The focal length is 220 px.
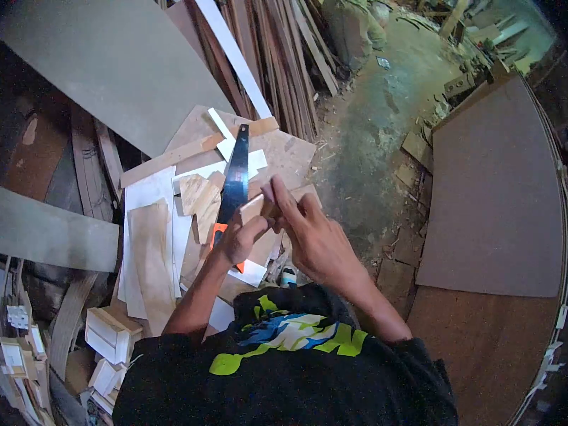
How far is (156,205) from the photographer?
25.32 inches

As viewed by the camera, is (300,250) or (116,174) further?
(116,174)

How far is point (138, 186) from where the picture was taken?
68.5 centimetres

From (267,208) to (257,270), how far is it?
402 millimetres

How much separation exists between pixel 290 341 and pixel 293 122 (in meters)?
1.317

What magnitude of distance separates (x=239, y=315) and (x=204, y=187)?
1.374 ft

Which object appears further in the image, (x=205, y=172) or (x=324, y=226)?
(x=205, y=172)

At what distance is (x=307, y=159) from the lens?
762mm

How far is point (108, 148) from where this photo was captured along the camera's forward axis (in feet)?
2.005

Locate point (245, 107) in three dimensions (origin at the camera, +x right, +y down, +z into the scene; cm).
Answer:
(-22.3, -62.5, 117.0)

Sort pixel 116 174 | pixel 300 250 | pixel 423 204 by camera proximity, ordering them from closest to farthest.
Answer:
pixel 300 250 → pixel 116 174 → pixel 423 204

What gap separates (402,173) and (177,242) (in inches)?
62.10

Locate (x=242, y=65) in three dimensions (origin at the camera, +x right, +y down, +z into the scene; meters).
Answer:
(-0.187, -0.703, 0.854)

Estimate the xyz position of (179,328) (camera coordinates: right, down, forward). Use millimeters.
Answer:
(-182, 204, 313)

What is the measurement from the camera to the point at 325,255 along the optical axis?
0.264 metres

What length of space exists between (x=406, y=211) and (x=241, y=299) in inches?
53.73

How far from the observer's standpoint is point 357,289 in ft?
0.896

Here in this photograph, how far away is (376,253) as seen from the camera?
1432mm

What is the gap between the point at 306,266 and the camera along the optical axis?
10.84 inches

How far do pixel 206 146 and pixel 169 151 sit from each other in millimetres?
151

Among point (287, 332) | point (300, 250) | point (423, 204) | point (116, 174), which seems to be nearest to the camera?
point (300, 250)

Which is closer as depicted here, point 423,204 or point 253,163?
point 253,163

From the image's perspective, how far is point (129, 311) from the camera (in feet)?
1.881
